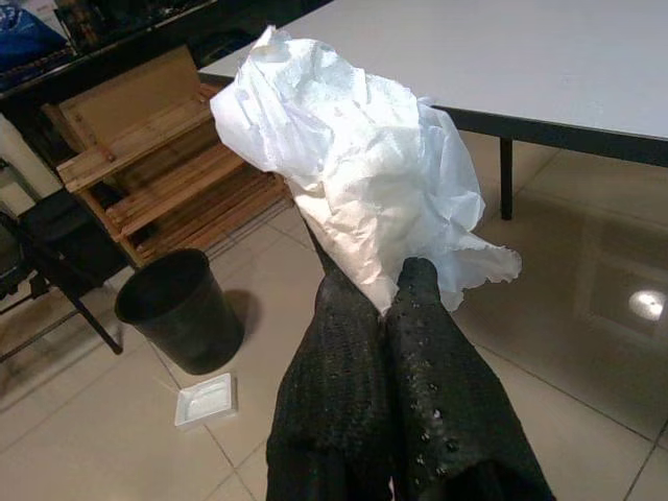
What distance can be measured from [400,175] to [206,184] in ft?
4.30

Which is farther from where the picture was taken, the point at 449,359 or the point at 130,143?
the point at 130,143

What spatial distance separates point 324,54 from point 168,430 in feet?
3.57

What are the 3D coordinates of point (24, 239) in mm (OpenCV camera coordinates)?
(-784, -28, 1073)

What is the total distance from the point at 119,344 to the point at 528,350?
110.7 cm

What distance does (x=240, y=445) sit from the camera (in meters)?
0.93

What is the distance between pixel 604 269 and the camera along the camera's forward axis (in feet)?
3.18

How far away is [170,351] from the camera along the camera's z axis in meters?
1.01

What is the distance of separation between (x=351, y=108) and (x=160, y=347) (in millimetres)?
1053

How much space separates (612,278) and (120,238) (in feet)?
4.18

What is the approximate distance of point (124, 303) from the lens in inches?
40.38

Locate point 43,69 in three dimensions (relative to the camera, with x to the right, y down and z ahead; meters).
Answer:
(-0.794, -0.497, 1.158)

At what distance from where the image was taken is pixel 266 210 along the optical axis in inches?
61.71

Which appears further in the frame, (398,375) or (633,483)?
(633,483)

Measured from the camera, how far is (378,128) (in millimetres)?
86

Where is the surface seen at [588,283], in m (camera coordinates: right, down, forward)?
(0.582, 0.075, 0.959)

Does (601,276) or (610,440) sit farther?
(601,276)

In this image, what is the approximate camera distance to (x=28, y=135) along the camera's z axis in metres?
1.18

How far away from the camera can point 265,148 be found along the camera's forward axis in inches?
3.46

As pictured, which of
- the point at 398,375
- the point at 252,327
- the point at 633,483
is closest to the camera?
the point at 398,375

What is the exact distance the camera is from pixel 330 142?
84mm

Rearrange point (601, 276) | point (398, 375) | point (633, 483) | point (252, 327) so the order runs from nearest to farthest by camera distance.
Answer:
point (398, 375) → point (633, 483) → point (601, 276) → point (252, 327)

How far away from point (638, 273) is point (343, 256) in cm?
109.7
